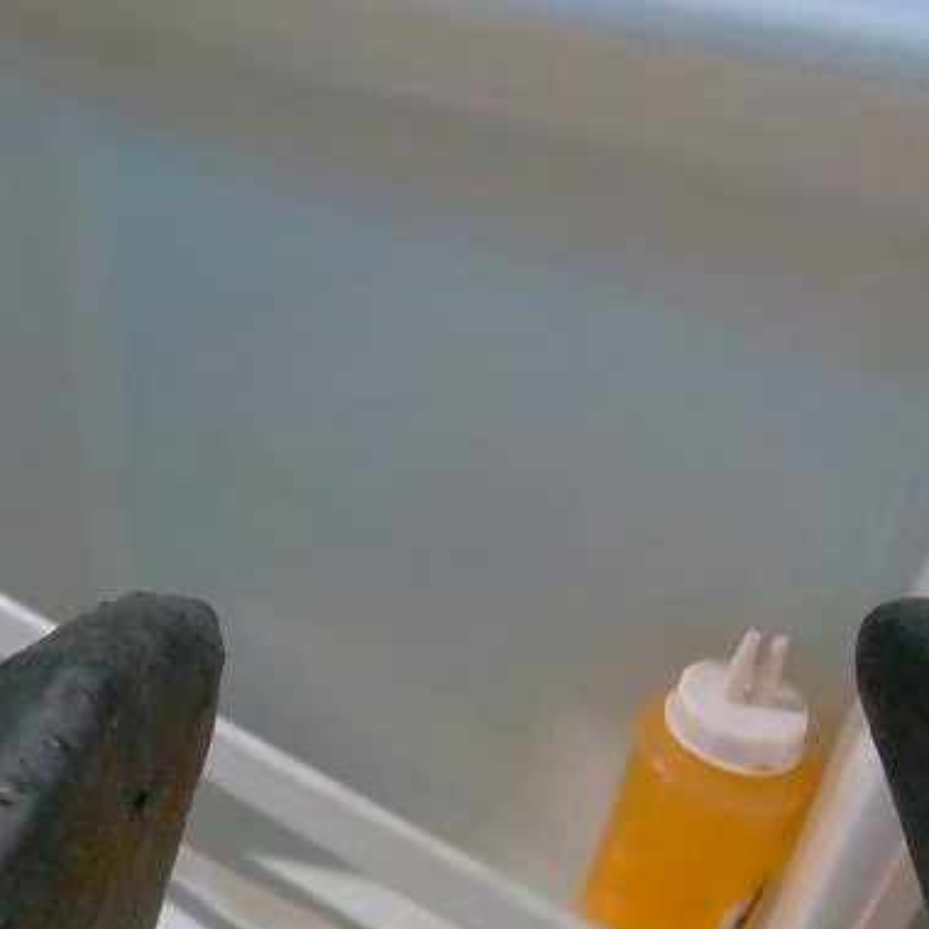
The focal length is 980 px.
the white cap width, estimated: 3.6 centimeters
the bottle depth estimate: 25.5 centimeters
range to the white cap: 25.1 centimeters
